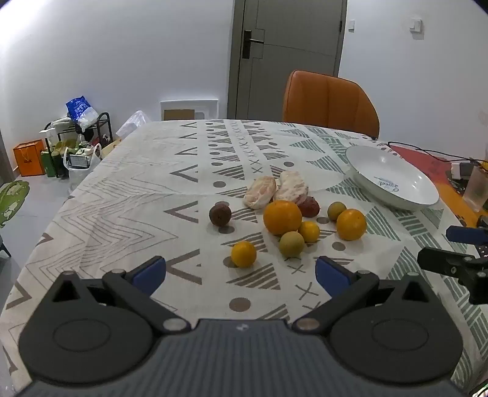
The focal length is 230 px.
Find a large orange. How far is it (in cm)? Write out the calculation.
Pixel: (282, 216)
Edge pixels: (263, 222), (300, 211)
Apparent size = sqrt((300 - 263)^2 + (222 - 211)^2) = 39 px
Real size: about 4.2 cm
Distance = focal length * real size / apparent size = 230 * 4.2 / 39 = 24.8 cm
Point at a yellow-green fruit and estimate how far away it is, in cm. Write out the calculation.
Pixel: (292, 243)
Edge pixels: (292, 231), (292, 257)
Apparent size = 257 - 231 = 26 px
Real size: about 2.7 cm
Distance = focal length * real size / apparent size = 230 * 2.7 / 26 = 23.9 cm
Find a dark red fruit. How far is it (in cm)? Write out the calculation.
Pixel: (309, 208)
Edge pixels: (303, 201), (316, 215)
Apparent size = sqrt((316 - 303)^2 + (215 - 201)^2) = 19 px
Real size: about 2.5 cm
Distance = focal length * real size / apparent size = 230 * 2.5 / 19 = 30.3 cm
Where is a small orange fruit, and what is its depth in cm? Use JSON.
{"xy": [351, 225], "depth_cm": 24.3}
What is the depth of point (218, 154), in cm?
40.4
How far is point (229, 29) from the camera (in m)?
1.307
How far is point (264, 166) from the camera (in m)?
0.371
